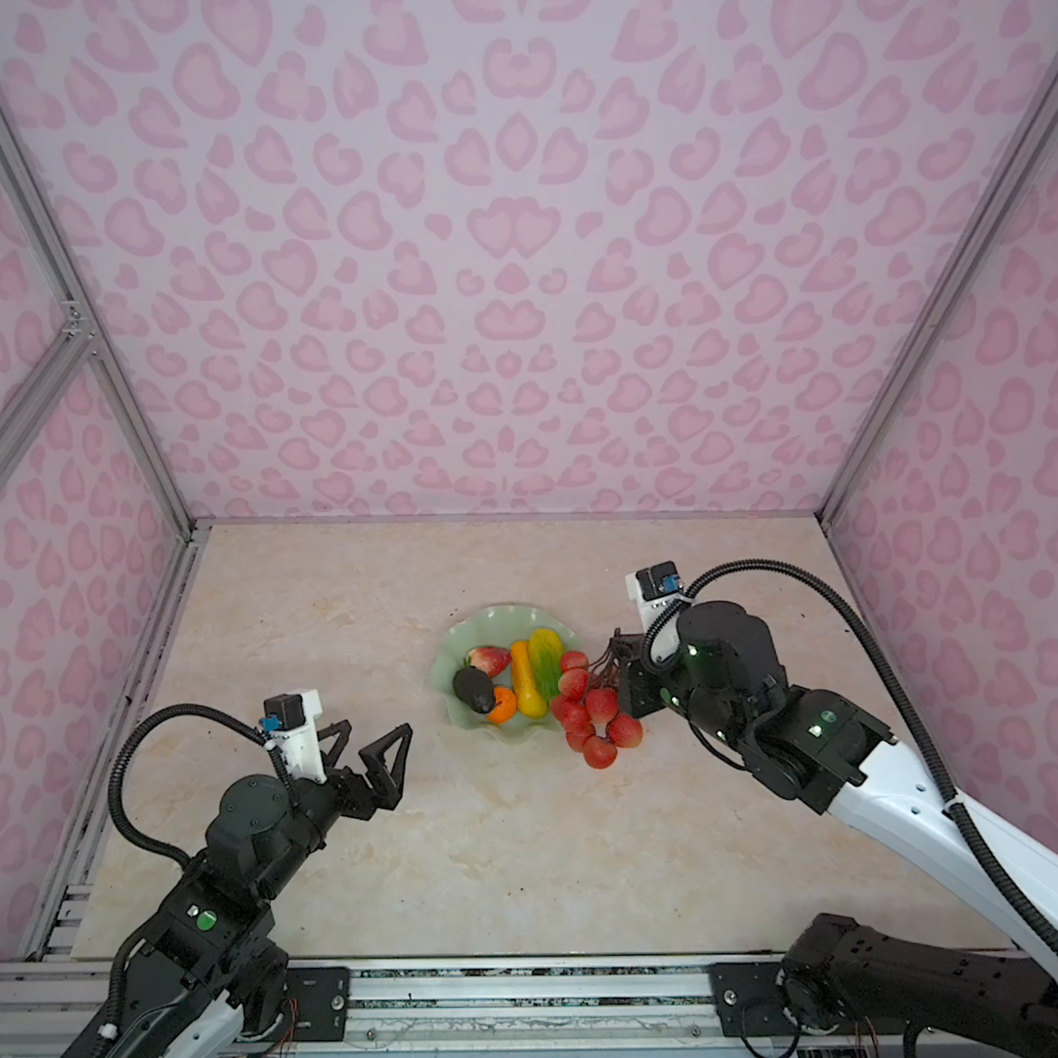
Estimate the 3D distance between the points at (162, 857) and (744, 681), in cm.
51.1
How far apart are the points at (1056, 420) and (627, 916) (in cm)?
78.0
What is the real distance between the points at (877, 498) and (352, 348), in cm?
89.8
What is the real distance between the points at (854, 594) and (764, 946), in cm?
64.6
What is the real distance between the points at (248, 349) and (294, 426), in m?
0.146
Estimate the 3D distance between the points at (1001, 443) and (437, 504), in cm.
84.4
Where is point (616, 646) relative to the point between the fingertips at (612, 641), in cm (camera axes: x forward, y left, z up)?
-1.4, -0.1, -0.5
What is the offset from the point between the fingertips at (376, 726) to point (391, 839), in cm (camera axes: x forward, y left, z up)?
10.9, -0.3, -17.0
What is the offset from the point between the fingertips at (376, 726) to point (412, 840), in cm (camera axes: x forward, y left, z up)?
11.0, -3.0, -17.2
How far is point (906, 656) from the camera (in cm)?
108.0
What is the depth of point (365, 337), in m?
1.006
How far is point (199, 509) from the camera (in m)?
1.253
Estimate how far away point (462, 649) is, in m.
1.007
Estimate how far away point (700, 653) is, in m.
0.547
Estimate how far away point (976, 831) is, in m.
0.451
